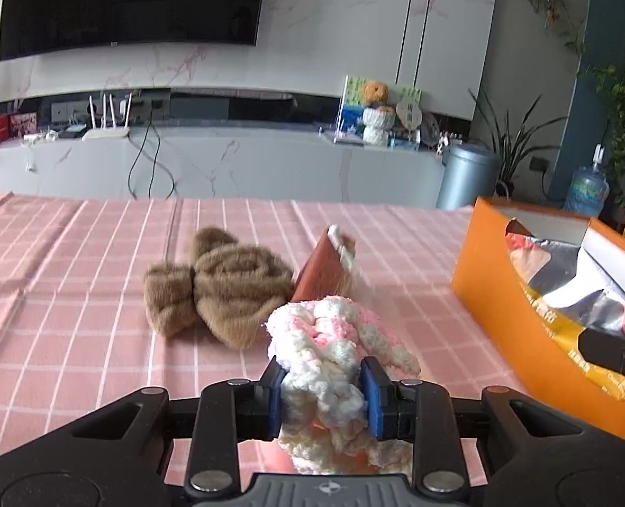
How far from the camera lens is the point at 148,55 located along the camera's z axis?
57.29 inches

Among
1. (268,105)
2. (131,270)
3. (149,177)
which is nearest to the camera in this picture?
(131,270)

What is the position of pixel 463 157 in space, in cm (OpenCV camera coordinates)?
(63.0, -40.9, 154.5)

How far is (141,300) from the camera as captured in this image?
360 mm

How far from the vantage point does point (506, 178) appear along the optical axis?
1.859 meters

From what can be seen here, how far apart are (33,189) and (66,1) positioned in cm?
81.8

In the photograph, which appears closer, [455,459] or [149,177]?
[455,459]

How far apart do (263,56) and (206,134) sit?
0.444m

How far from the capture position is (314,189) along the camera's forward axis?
165.6 cm

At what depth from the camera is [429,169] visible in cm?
172.5

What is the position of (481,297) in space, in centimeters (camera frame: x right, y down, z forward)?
(17.9, 4.5, 38.8)

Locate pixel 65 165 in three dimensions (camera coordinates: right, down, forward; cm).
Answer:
(-100.3, -36.8, 134.7)

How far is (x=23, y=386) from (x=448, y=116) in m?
2.051

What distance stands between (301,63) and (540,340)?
1.638 metres

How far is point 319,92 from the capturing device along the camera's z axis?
5.595 ft

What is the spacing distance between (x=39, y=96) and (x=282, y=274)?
178.8 cm

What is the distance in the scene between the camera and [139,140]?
1.392 m

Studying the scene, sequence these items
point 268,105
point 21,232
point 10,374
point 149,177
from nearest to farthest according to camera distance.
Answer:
point 10,374, point 21,232, point 149,177, point 268,105

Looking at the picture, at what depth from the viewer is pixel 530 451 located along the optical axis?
57 millimetres

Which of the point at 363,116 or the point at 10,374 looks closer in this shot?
the point at 10,374

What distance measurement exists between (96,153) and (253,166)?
2.132 ft

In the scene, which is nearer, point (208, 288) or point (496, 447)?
point (496, 447)

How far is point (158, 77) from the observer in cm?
151.8
